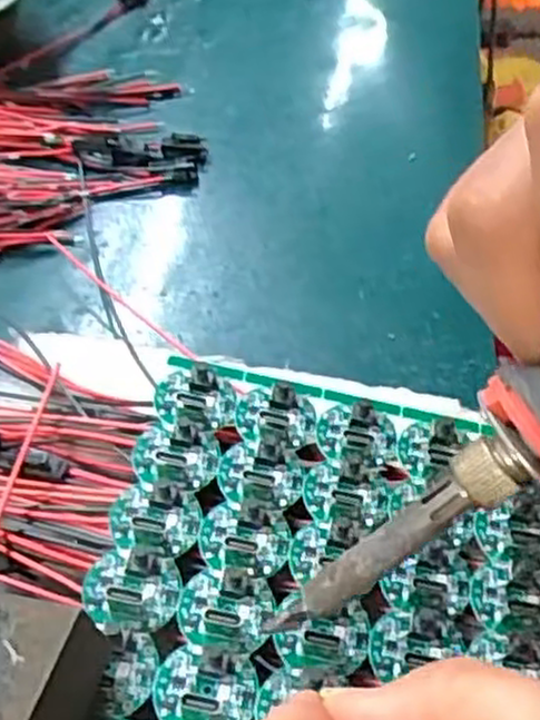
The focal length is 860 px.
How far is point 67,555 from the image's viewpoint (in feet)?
0.687

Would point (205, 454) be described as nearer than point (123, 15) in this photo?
Yes

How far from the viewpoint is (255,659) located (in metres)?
0.187

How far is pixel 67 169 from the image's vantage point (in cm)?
35.0

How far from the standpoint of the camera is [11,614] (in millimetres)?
167

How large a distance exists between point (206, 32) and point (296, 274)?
17.3 centimetres

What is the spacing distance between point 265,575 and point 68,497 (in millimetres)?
58

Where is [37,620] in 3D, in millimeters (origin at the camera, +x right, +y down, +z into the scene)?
(-45, 50, 165)

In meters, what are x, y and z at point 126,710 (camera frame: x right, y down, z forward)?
(-0.030, 0.073, 0.178)

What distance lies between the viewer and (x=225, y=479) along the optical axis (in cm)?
21.5

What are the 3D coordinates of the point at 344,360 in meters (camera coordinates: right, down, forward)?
(0.024, 0.000, 0.281)

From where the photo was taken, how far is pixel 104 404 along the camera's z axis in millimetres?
248

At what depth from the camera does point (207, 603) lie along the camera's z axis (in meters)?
0.194

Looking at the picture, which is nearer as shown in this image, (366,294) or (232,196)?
(366,294)

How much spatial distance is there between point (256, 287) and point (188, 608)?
0.457 feet

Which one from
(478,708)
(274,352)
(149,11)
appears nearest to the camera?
(478,708)

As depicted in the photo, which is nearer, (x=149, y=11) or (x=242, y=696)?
(x=242, y=696)

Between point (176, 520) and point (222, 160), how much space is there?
0.190 metres

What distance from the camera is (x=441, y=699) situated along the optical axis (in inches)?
5.56

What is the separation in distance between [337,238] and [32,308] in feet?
0.369

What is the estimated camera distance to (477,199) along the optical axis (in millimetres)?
154

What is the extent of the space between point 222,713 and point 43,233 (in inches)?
7.75

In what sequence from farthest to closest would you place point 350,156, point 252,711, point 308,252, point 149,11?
point 149,11, point 350,156, point 308,252, point 252,711
